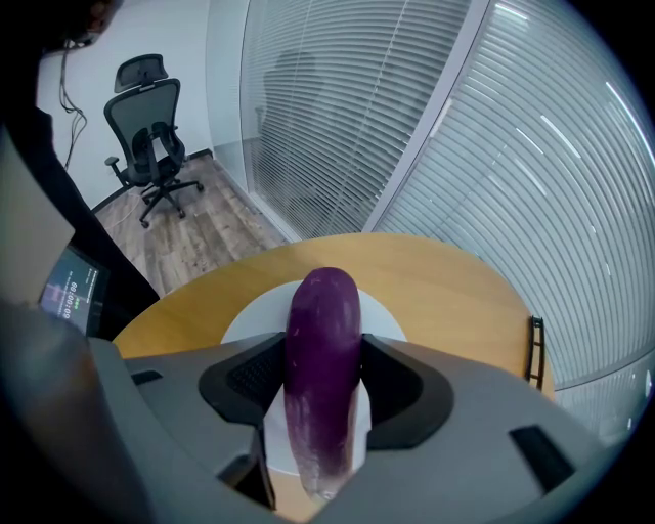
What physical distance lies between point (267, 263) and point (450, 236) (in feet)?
1.549

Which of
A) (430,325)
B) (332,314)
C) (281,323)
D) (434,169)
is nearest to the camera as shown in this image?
(332,314)

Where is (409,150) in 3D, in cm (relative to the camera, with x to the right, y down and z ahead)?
(20.3, -27.2, 31.2)

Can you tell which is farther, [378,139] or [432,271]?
[378,139]

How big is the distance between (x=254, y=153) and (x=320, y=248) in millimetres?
1099

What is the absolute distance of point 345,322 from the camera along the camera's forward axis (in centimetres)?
8.1

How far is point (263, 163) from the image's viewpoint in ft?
2.817

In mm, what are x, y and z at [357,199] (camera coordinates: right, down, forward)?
(107, -223, 538)

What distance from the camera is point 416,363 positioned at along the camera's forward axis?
53 millimetres

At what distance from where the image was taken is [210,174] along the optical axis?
1.329 meters

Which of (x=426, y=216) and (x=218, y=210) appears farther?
(x=218, y=210)

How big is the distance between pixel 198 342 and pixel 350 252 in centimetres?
17.5

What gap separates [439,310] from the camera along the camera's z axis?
16.1 centimetres

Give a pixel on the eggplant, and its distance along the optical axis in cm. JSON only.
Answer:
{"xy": [326, 307], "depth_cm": 8.3}

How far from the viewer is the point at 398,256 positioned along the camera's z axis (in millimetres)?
195

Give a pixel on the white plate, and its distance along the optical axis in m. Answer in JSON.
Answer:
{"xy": [250, 313], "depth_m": 0.109}

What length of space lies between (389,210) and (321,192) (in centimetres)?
32.0

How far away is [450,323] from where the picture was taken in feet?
0.505

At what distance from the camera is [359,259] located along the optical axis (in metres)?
0.178
